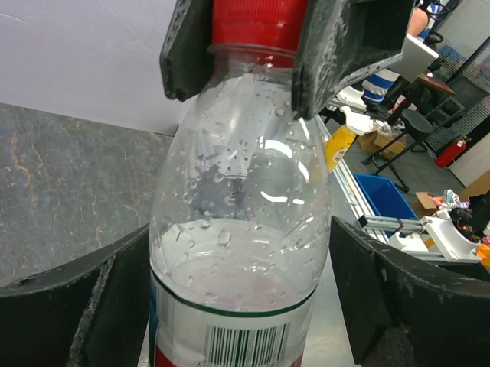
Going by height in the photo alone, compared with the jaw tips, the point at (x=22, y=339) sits lower.
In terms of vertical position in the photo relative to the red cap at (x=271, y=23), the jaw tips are further down.
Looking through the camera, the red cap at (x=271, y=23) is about 3 in away.
